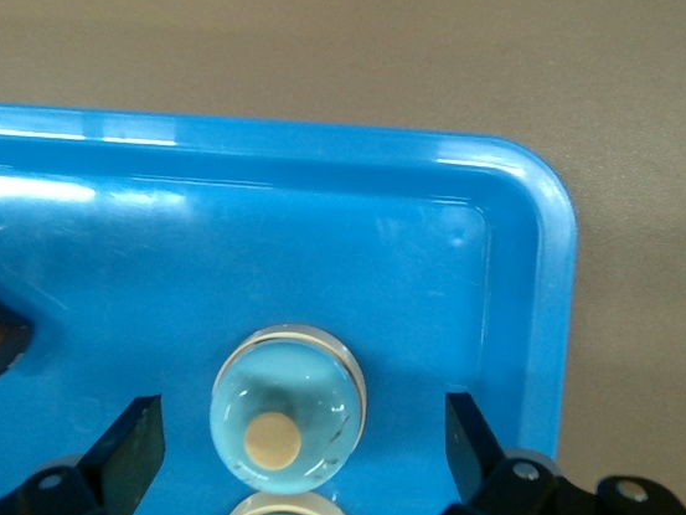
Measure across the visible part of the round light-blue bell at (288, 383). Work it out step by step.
Actual size ~ 6.3 cm
Edge pixels: (288, 324), (288, 493)
Apparent size = 493 - 324 = 169 px
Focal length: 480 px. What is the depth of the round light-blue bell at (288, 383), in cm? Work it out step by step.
Distance = focal length * actual size / apparent size = 480 * 6.3 / 169 = 17.9 cm
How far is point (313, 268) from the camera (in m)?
0.206
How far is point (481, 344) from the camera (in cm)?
20.2
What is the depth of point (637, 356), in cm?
20.2
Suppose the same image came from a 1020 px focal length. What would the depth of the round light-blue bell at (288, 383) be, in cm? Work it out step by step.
Distance = focal length * actual size / apparent size = 1020 * 6.3 / 169 = 38.0 cm
